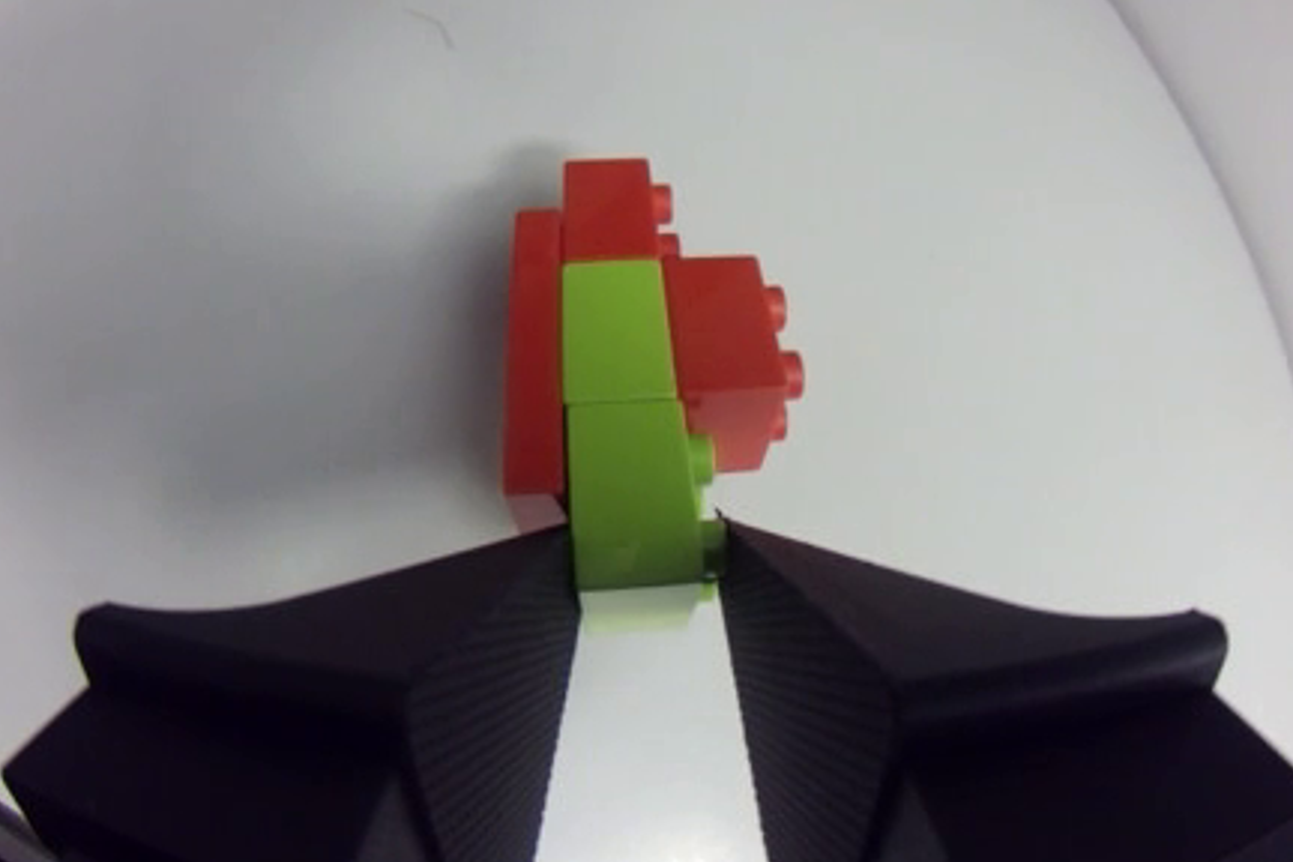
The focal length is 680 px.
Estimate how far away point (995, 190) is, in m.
0.25
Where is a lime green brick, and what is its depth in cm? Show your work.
Pixel: (618, 357)
Edges: (564, 332), (668, 332)
Size in pixels = 668 - 564 = 104 px
Physical size ≈ 2.0 cm
Distance = focal length * physical size / size in pixels = 680 * 2.0 / 104 = 13.1 cm
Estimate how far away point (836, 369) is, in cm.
19.2
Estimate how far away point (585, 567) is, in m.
0.10
